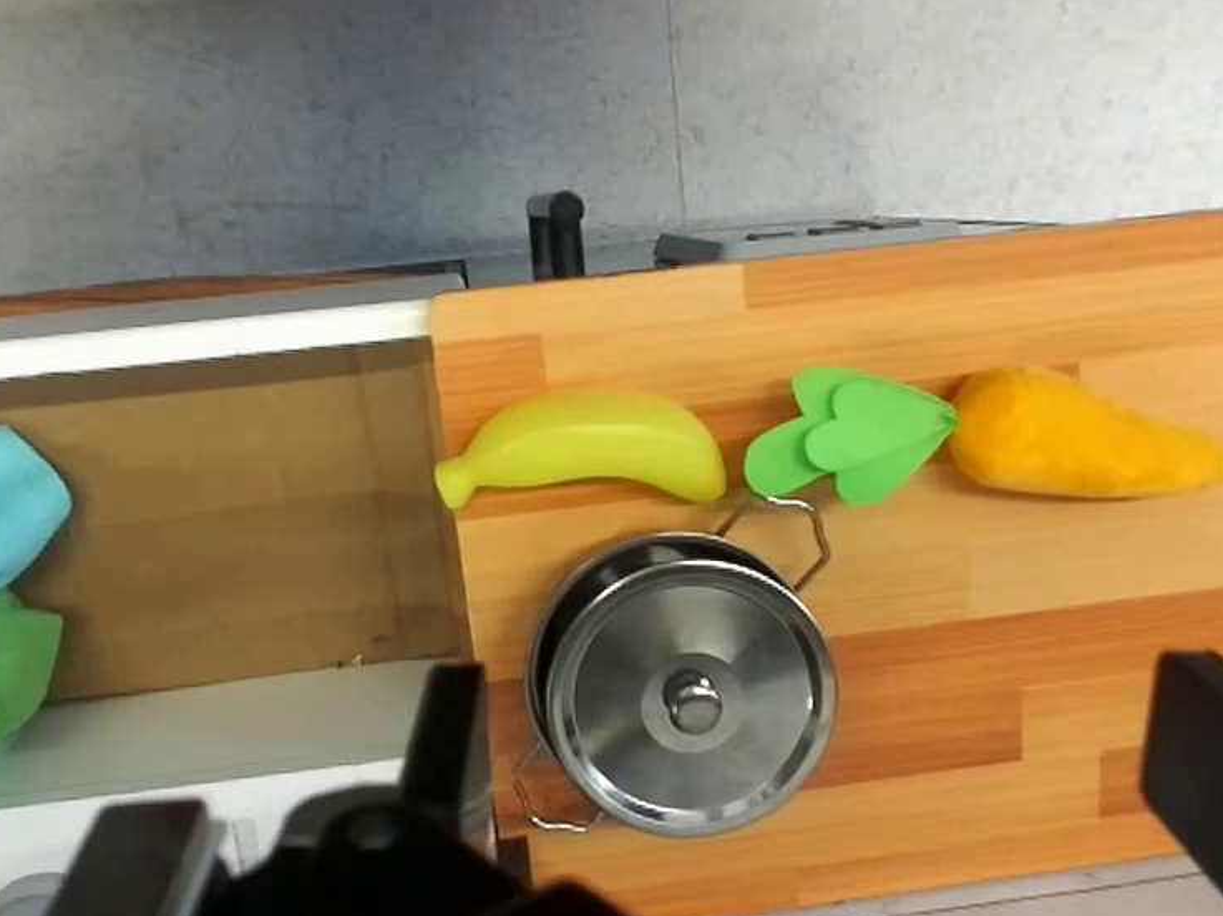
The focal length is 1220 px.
On screen, must the yellow banana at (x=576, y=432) move down or up to reach the silver pot at (x=679, y=681)? Down
Is a finger opening of 50 mm too small for the silver pot at (x=679, y=681)? Return a boolean. True
